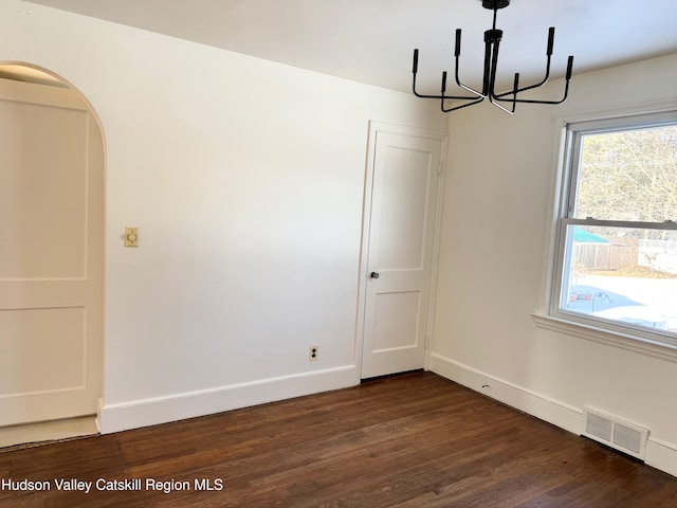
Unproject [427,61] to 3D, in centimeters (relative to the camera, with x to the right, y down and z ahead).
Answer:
(56, -120, 291)

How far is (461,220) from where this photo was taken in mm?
3889

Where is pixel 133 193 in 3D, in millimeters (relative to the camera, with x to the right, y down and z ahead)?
(-1198, -356, 2719)

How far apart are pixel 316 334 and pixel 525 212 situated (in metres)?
1.79

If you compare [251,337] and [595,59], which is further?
[251,337]

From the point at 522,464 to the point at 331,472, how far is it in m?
1.11

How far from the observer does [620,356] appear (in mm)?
2857

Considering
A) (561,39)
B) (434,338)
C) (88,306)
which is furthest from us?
(434,338)

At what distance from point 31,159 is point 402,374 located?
3141 mm

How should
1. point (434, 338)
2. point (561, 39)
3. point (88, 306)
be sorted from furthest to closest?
point (434, 338)
point (88, 306)
point (561, 39)

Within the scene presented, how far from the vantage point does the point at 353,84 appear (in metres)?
3.45

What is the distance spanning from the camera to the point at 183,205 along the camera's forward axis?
2.88 m

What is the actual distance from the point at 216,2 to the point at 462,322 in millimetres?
2930

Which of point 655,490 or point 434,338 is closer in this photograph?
point 655,490

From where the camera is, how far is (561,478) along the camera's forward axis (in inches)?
100

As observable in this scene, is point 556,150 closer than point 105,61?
No

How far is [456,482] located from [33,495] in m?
2.08

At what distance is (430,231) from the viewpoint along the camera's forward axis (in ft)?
13.2

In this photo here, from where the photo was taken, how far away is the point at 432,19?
7.44ft

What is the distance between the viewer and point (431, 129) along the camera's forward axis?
153 inches

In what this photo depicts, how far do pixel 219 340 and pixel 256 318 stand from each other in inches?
11.5

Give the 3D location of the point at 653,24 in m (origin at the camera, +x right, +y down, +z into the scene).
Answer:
(1.49, -1.09, 2.20)

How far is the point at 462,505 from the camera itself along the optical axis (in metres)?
2.27
